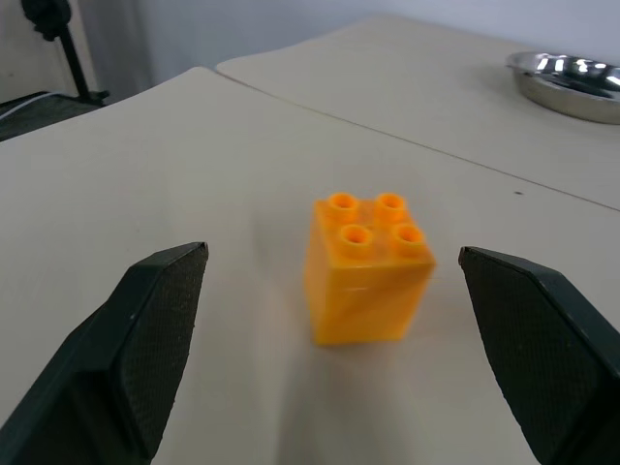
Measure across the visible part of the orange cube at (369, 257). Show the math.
Real span ~ 5.0 cm
Edges: (369, 200), (369, 341)
Span in pixels = 341 - 200 = 141 px
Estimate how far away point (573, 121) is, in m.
0.329
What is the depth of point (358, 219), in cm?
13.3
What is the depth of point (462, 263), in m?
0.106
